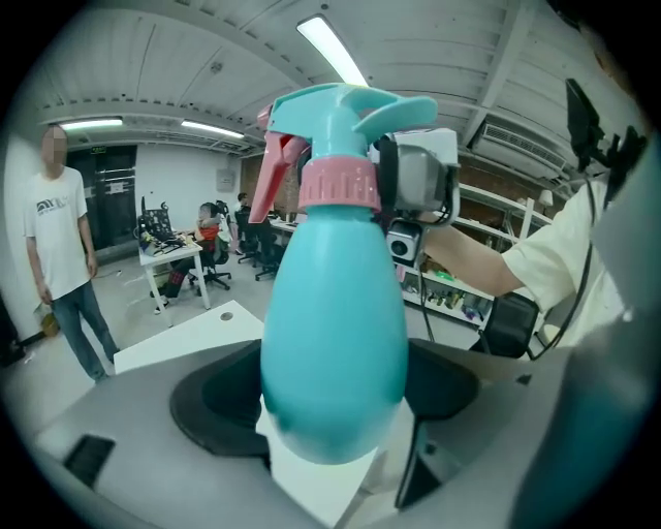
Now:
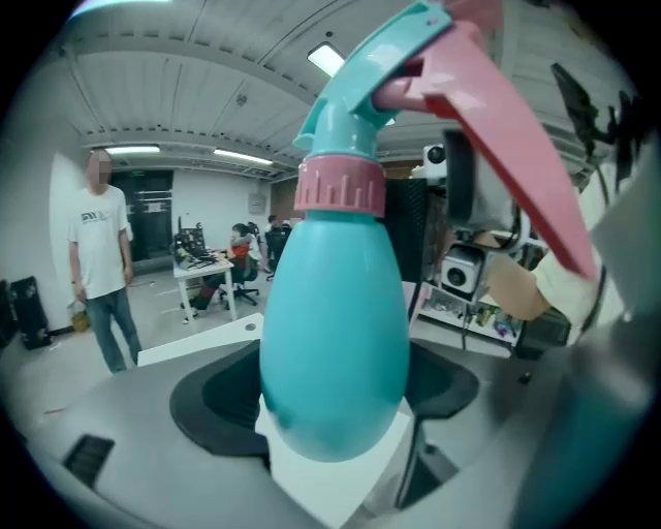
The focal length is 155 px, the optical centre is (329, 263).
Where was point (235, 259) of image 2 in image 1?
[204, 242]
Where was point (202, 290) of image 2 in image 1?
[171, 277]
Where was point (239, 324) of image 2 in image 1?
[215, 314]
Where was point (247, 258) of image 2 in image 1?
[217, 240]
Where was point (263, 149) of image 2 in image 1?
[235, 121]
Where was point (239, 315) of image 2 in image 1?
[211, 301]
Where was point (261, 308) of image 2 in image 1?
[236, 294]
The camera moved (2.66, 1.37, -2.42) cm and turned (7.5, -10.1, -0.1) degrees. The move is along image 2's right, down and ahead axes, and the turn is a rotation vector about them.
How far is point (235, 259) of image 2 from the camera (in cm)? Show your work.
In image 1: (204, 242)
Lens distortion: too large to triangulate
Depth by eye ≈ 192.5 cm
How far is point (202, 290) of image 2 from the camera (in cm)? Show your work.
In image 1: (171, 277)
Lens distortion: too large to triangulate
Depth by eye ≈ 175.5 cm
